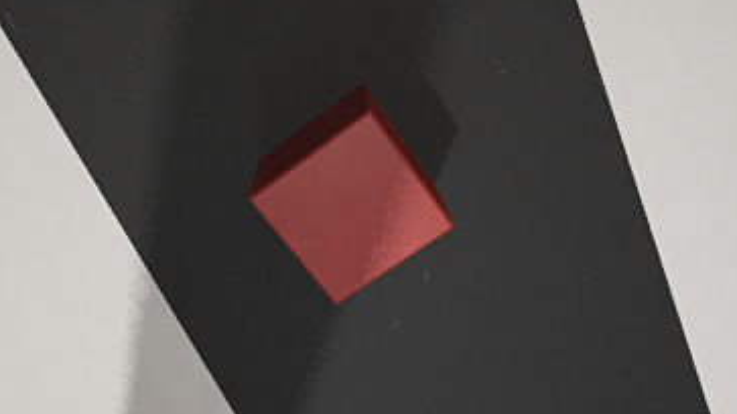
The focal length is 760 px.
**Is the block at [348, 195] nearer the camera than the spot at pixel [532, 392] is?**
Yes.

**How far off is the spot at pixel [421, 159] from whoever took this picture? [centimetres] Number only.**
38.2

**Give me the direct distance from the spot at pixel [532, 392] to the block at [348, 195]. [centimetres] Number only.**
18.5

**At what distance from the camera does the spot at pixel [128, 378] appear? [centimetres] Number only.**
41.4

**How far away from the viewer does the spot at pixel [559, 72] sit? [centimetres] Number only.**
37.2

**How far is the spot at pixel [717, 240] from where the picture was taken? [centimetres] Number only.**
40.7

